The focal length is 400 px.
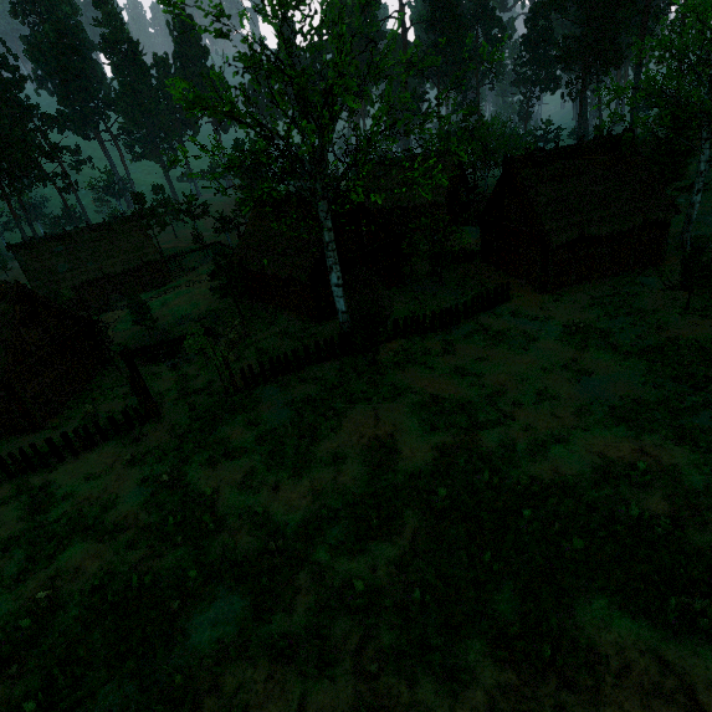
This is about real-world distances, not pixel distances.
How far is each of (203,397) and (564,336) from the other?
18361 mm

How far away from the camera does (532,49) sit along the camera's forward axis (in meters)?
63.0

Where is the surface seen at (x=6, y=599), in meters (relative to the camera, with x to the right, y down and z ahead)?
(-9.75, 6.77, 11.10)

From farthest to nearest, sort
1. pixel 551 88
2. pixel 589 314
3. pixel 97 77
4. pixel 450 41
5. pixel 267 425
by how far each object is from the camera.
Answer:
pixel 97 77 → pixel 551 88 → pixel 450 41 → pixel 589 314 → pixel 267 425

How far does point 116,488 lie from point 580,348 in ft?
68.0

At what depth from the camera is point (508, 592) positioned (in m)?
9.05

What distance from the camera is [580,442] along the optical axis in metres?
13.0

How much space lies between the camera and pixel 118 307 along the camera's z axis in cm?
4015

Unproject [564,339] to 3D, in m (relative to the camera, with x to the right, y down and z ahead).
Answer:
(10.37, -0.83, 20.06)

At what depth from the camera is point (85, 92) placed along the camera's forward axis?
64.9 m

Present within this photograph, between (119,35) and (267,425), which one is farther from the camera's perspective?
(119,35)

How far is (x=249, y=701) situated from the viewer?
787 cm

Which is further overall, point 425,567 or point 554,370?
point 554,370

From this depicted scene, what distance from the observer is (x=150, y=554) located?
11.5 meters

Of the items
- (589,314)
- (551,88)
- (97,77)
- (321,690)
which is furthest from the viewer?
(97,77)

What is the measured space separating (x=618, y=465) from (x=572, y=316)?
492 inches

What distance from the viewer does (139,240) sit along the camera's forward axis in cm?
4373

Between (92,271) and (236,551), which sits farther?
(92,271)

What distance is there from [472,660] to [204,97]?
17640 mm

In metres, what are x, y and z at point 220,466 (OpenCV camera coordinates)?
(-5.02, 4.06, 14.70)

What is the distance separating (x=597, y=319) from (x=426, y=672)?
19.3m

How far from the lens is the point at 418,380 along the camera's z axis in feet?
60.3

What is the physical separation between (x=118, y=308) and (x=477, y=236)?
1455 inches
